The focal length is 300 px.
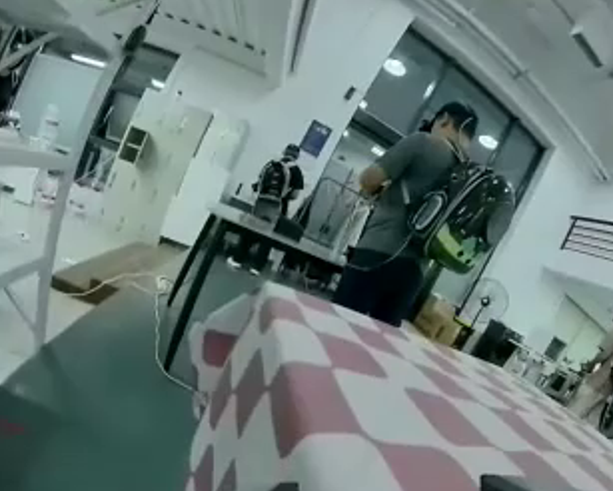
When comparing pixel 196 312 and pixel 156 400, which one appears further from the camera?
pixel 196 312

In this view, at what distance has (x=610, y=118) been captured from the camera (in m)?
3.822

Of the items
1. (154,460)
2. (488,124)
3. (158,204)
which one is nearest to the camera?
(154,460)

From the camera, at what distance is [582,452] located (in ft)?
0.774

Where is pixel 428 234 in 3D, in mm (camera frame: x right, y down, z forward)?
(444, -56, 1079)

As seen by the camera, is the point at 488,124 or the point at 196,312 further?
the point at 488,124

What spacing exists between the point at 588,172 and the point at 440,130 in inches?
254.10

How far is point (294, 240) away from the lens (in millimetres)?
1542

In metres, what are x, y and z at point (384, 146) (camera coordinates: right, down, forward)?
(1.141, -1.572, 4.699)

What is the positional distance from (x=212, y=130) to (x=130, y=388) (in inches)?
136.26

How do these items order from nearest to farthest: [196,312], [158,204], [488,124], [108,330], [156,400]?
[156,400] → [108,330] → [196,312] → [158,204] → [488,124]

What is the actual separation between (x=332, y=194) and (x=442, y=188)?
10.990 ft

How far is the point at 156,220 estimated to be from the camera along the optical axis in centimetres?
374.2

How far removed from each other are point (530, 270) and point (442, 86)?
150.97 inches

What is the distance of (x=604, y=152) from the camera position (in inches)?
173.50

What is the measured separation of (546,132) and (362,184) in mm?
5682

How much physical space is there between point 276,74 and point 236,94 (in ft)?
2.091

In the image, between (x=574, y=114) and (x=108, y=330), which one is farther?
(x=574, y=114)

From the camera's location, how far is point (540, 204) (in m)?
4.863

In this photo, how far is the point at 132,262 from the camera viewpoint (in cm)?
268.3

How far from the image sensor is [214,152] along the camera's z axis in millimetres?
3938

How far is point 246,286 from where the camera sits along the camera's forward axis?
3.191 metres

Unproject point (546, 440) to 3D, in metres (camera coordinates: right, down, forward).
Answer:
(0.302, 0.236, 0.248)
